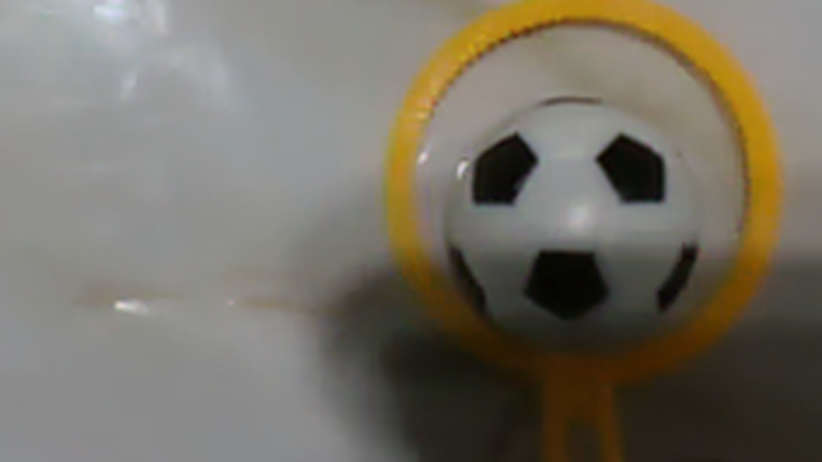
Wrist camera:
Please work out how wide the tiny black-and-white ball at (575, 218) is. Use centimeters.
3.4 cm
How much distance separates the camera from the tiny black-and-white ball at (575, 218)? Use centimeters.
20.9 cm
